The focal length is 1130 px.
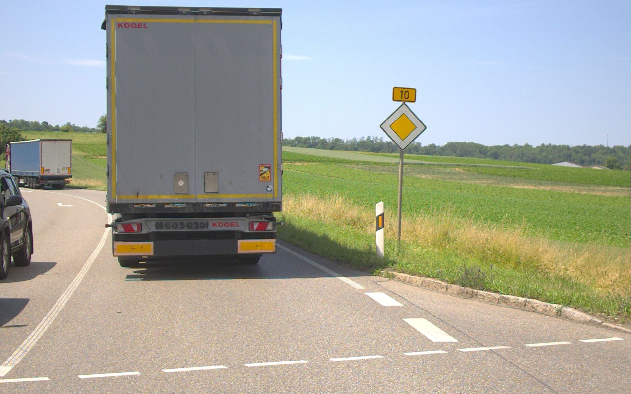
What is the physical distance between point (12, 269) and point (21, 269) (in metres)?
2.20

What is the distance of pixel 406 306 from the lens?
13435 millimetres

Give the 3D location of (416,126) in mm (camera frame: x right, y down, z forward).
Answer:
(1759, -1119, 19142)

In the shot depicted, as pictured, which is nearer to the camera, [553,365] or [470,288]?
[553,365]

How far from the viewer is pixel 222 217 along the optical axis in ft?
63.8

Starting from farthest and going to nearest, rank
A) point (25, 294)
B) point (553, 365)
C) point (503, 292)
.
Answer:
point (25, 294) → point (503, 292) → point (553, 365)

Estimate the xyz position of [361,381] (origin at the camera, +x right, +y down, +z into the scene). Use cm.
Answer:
(37, 144, 865)

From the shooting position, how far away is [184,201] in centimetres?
1586

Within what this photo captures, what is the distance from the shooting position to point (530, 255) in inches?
777

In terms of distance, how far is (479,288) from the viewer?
14032mm

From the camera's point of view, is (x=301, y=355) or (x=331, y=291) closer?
(x=301, y=355)

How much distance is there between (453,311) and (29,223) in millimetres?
8256

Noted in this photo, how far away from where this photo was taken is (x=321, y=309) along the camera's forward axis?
1329cm

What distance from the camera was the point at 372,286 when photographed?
1555 cm

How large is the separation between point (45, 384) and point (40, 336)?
97.5 inches

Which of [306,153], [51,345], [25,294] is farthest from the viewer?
[306,153]

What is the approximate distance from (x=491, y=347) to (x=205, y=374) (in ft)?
9.72

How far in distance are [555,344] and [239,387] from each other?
3.55m

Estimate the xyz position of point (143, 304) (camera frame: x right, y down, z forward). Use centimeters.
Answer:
(-204, 134, 1356)

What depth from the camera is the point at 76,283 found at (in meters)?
16.2

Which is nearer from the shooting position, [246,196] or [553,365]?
[553,365]

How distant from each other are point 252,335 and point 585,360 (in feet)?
10.5

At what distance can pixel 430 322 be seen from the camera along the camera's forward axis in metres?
11.9
